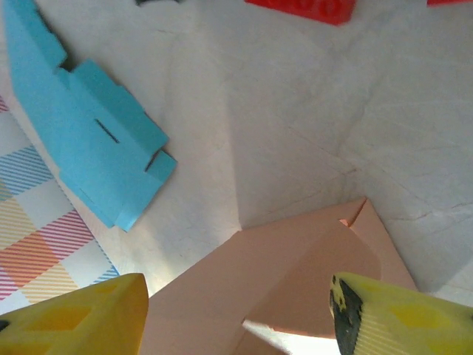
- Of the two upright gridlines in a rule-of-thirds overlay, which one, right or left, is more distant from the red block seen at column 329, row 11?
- Left
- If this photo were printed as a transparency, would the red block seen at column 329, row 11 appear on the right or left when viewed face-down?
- Left
